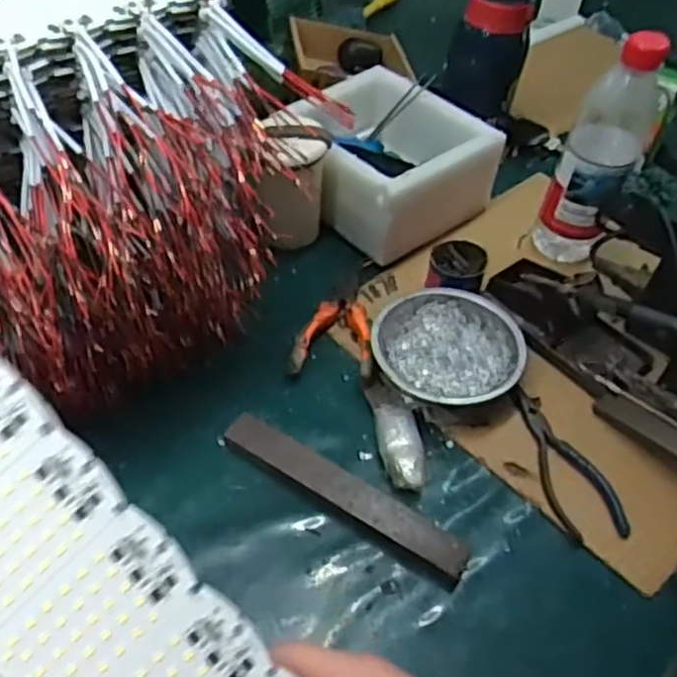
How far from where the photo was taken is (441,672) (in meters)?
0.51

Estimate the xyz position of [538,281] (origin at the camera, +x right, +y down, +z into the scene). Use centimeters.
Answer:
(18.1, -5.2, 69.0)

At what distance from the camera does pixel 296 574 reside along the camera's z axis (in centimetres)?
53.3

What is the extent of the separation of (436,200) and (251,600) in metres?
0.41

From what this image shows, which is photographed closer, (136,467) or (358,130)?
(136,467)

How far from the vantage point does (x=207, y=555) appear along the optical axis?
532 millimetres

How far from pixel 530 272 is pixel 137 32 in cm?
42.3

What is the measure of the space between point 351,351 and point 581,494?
8.86 inches

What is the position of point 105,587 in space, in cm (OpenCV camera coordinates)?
(-10.5, 11.2, 31.2)

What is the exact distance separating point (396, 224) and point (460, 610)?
1.150 feet

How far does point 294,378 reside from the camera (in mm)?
655

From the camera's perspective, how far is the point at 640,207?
62.8cm

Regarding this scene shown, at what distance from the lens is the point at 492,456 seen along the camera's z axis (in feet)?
2.02

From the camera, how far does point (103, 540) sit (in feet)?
1.03

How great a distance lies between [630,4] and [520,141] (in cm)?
67.2

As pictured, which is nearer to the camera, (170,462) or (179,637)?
(179,637)

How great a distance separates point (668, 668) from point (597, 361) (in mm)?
252

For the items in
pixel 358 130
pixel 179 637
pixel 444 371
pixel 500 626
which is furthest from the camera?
pixel 358 130

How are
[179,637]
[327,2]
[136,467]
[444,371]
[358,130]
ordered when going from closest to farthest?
[179,637] < [136,467] < [444,371] < [358,130] < [327,2]

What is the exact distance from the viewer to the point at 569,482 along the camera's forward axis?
0.60 meters

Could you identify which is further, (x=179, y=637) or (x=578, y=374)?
(x=578, y=374)

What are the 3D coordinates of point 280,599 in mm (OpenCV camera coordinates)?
(-43, 188, 519)

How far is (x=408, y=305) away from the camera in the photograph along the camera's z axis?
0.68 metres
